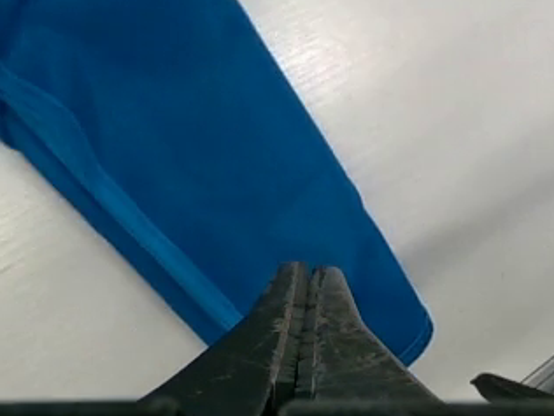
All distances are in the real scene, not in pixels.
* **line length point [253, 278] to point [23, 35]:** 11.7 cm
* **point [528, 206] camera range:** 34.2 cm
* **point [146, 55] camera distance:** 22.2 cm
